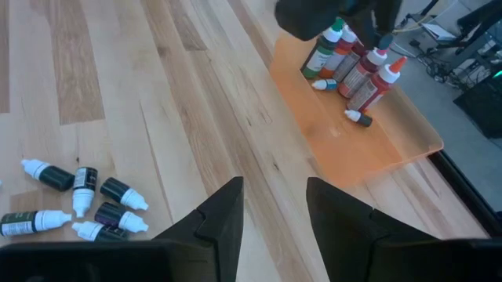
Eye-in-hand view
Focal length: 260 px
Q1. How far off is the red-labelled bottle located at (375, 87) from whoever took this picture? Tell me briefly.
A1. Depth: 40.2 cm.

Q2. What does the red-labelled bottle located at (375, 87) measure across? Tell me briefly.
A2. Just about 3.2 cm.

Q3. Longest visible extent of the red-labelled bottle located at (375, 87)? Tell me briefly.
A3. Roughly 11.1 cm.

